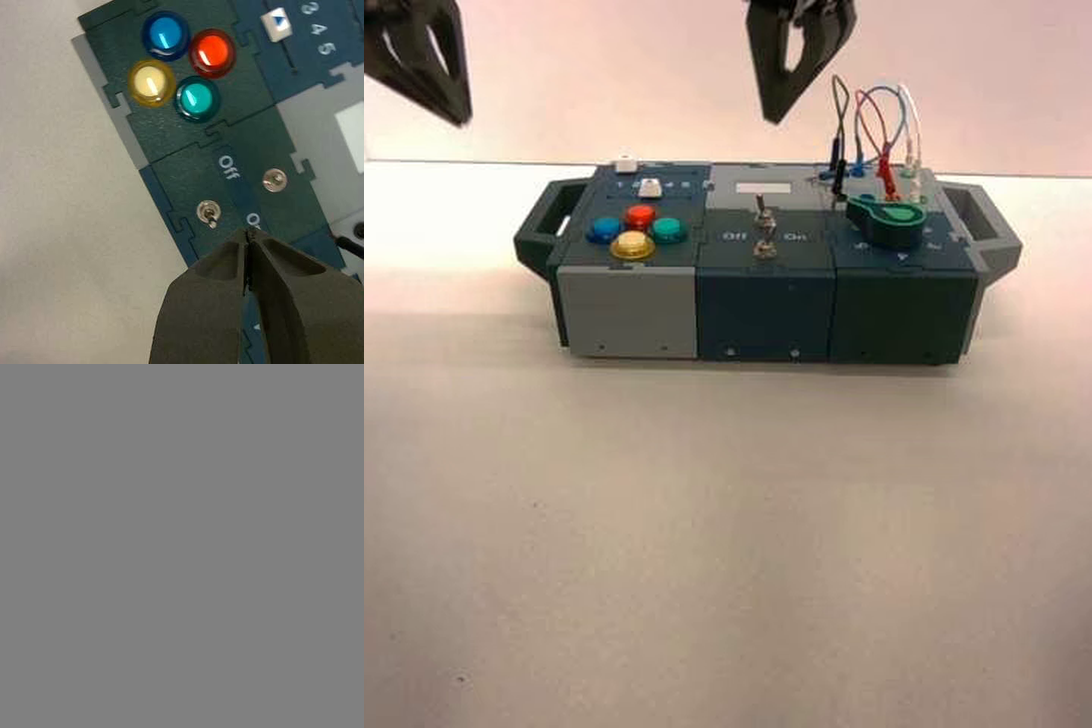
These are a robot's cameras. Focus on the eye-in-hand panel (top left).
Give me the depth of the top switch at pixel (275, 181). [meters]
0.235 meters
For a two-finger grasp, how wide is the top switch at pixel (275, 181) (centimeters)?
1.8 centimeters
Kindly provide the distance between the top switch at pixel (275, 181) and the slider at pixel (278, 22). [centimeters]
10.6 centimeters
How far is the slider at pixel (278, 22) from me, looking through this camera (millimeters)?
208 millimeters
